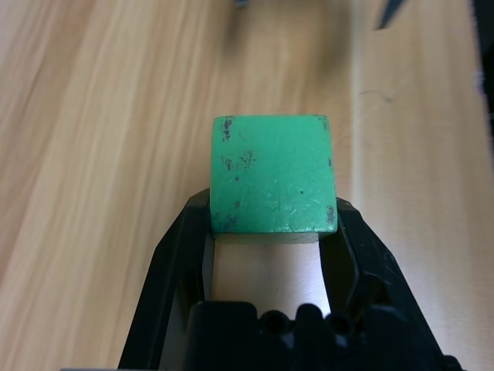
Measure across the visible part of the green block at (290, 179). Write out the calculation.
Actual span ~ 3.8 cm
Opposite edges: (211, 179), (334, 179)
Apparent span = 334 - 211 = 123 px
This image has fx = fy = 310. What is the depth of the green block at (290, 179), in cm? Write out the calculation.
Distance from the camera = focal length * actual span / apparent span = 310 * 3.8 / 123 = 9.6 cm
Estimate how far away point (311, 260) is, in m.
0.183
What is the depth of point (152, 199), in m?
0.203
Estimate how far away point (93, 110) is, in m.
0.229
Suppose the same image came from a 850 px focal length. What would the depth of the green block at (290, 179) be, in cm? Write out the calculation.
Distance from the camera = focal length * actual span / apparent span = 850 * 3.8 / 123 = 26.3 cm
